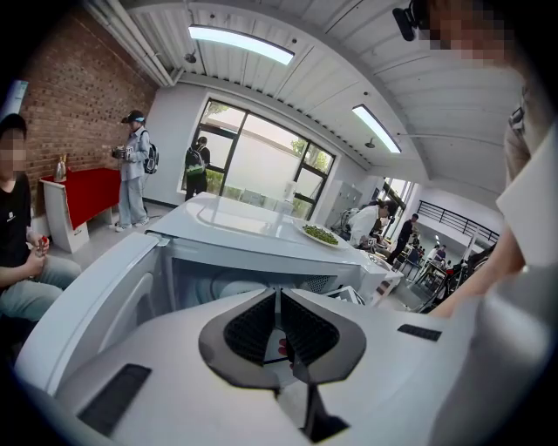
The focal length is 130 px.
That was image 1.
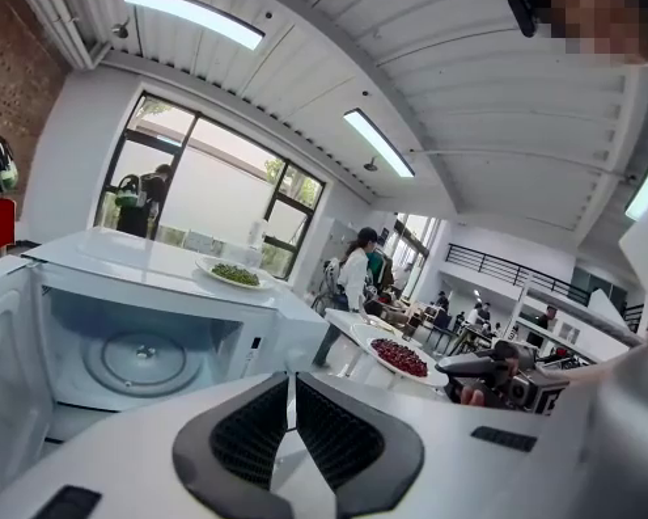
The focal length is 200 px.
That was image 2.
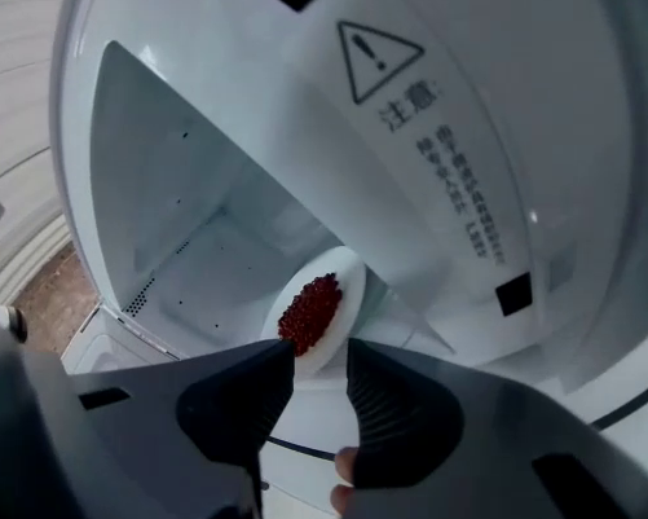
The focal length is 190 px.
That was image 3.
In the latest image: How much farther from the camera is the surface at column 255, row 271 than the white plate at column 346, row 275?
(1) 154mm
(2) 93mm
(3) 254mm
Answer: (1)
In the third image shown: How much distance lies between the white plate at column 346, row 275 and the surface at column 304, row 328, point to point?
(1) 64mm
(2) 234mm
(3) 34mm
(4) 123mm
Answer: (1)
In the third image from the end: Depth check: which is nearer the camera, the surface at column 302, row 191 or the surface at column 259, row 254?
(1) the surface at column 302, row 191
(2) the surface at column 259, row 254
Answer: (2)
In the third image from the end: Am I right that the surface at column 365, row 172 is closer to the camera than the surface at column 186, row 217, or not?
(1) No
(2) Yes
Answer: (1)
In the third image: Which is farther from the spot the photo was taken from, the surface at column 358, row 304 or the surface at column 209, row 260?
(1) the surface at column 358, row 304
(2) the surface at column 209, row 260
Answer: (2)
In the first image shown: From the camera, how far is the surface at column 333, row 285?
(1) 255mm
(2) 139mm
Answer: (1)
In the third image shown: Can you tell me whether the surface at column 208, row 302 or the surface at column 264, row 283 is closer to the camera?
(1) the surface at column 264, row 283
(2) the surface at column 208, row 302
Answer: (2)
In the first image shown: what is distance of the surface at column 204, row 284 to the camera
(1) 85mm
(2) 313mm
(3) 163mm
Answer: (2)
